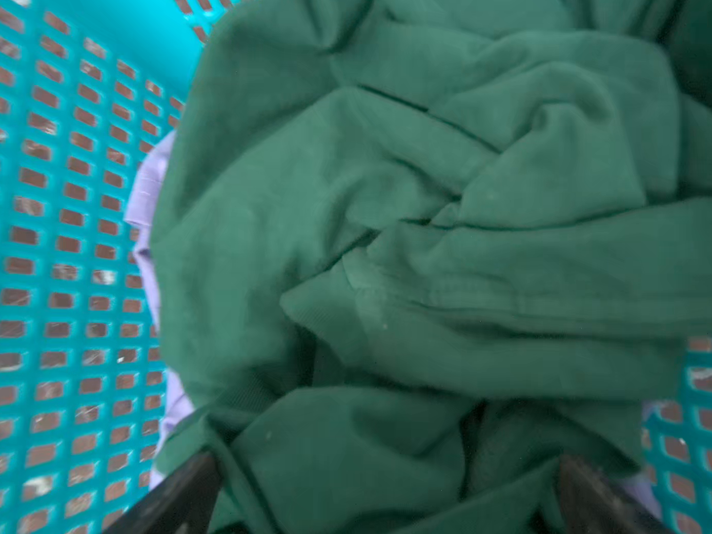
What forward distance along the tool axis separates the fingertips from the turquoise basket at (52, 55)?
(A) 0.10 meters (B) 0.05 meters
A
Vertically, in the gripper's view, how far is the turquoise basket at (52, 55) from the jaws' center line?
(A) up: 0.10 meters (B) down: 0.10 meters
A
how much left or right till im lined up with the turquoise basket at (52, 55)
(A) left: 0.13 meters (B) right: 0.13 meters
A
